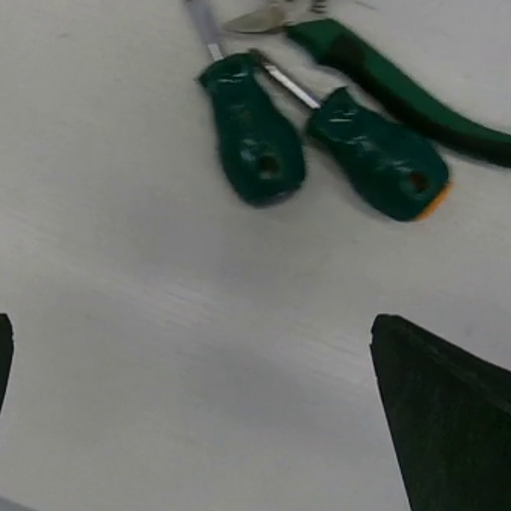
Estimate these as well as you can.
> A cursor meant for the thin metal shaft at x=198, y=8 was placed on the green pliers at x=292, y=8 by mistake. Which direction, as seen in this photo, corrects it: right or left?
left
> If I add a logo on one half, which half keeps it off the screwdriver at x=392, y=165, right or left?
left
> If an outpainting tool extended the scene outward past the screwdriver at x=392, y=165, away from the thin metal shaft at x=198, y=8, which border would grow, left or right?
right
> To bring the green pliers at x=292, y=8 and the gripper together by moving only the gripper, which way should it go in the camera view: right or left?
right
